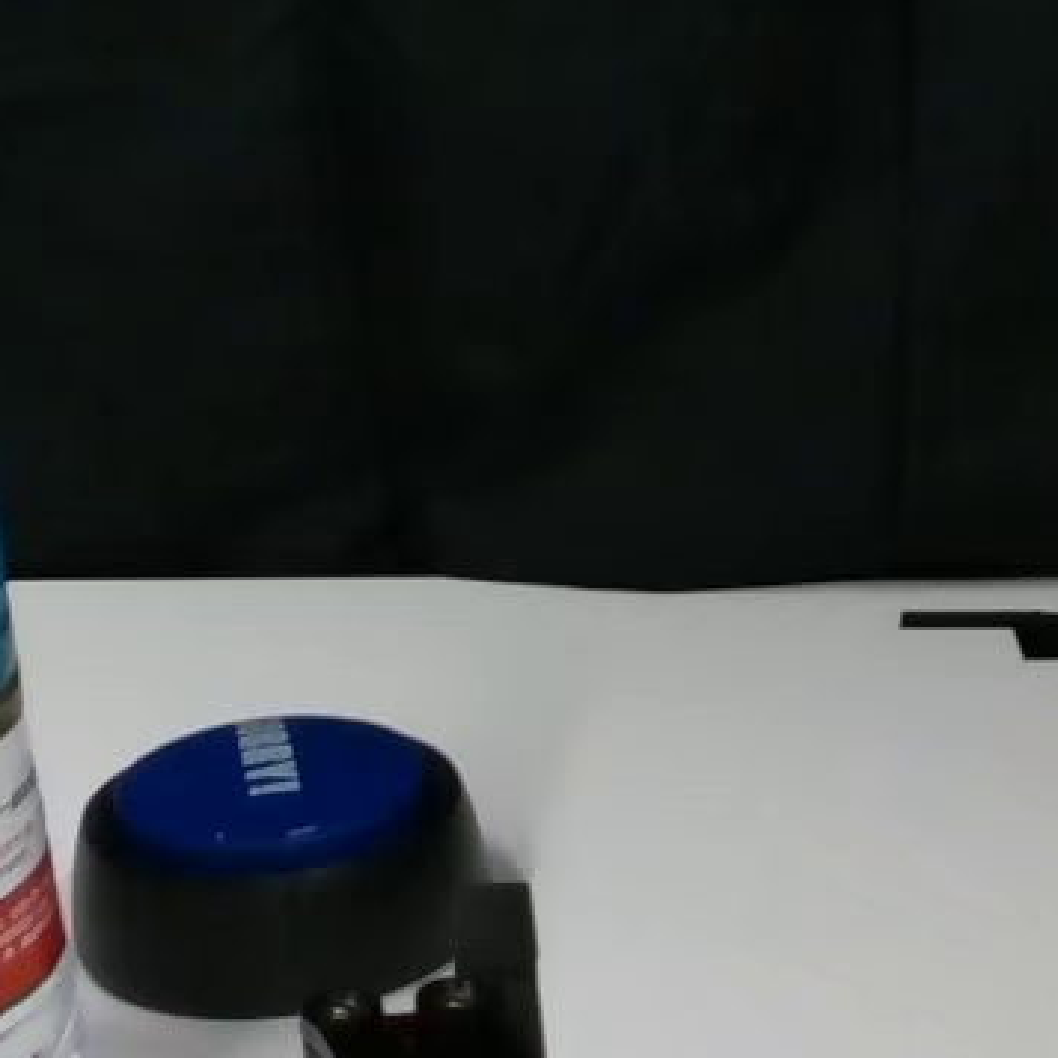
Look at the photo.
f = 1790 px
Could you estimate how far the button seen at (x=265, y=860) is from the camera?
About 342 millimetres.

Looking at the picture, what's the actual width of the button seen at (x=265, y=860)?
About 81 millimetres.

